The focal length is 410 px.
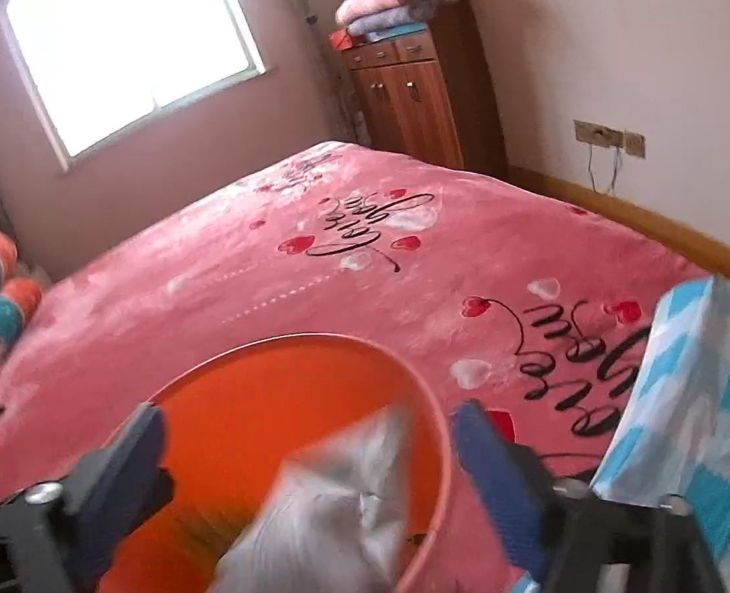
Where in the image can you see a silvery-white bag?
(324,542)

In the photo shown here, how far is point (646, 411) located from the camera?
0.253m

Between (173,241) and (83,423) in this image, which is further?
(173,241)

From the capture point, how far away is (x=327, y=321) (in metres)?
0.651

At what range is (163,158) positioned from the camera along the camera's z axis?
220.3 cm

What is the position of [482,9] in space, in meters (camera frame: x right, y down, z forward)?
(0.580, -1.292, 1.473)

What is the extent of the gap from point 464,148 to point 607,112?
2.412 feet

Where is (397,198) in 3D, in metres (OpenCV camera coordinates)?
(0.079, -0.227, 0.933)

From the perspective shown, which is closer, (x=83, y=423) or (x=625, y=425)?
(x=625, y=425)

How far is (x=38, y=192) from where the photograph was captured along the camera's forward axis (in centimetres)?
187.4

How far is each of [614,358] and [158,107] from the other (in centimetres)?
265.5

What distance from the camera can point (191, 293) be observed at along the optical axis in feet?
2.842

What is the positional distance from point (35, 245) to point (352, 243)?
2.369 m

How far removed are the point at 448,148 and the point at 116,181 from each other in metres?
1.945

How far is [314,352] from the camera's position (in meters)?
0.251

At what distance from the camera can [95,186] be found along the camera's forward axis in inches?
80.89

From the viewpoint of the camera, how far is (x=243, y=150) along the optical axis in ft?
7.919

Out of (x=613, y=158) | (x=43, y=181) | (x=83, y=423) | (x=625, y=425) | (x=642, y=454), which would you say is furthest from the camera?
(x=43, y=181)
